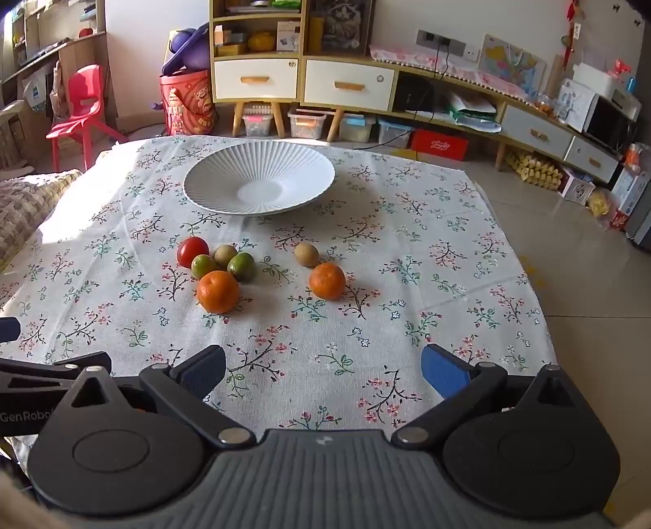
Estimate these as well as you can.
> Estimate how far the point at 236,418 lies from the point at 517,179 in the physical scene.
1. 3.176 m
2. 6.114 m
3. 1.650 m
3.
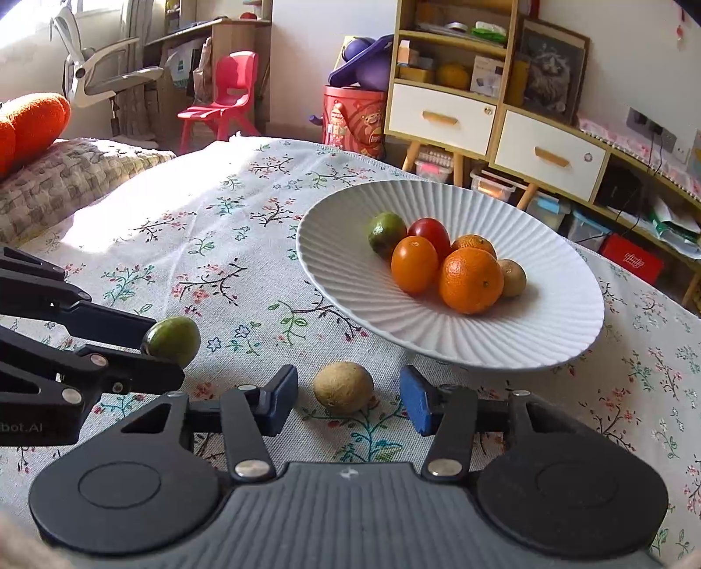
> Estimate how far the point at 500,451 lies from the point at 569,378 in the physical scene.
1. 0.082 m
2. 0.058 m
1.
